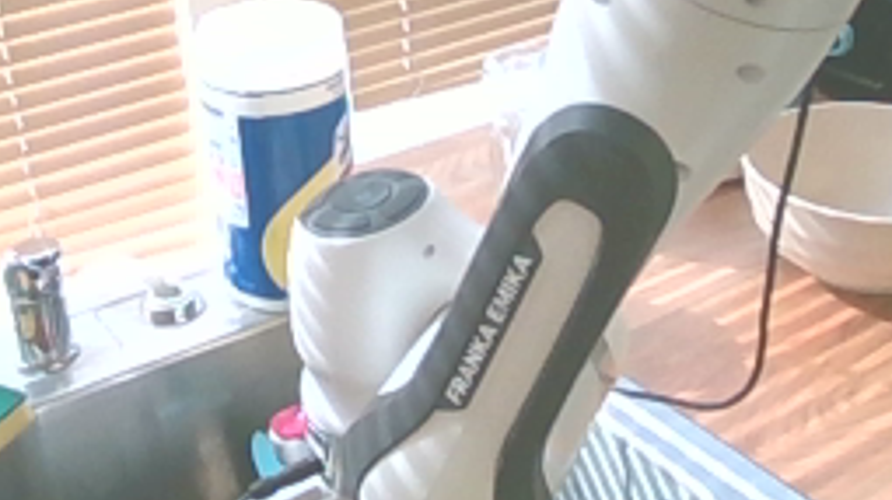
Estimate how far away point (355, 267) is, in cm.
68.5
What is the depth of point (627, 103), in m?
0.53
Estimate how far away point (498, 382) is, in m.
0.58
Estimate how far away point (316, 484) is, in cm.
77.8
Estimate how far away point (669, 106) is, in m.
0.53
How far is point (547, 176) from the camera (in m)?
0.54
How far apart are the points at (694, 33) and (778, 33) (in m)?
0.03
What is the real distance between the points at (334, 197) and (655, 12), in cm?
24.4
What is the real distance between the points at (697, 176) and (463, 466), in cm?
16.5
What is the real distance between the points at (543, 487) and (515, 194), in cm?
14.6
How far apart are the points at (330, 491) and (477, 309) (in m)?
0.25
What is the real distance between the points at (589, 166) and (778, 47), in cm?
8.4
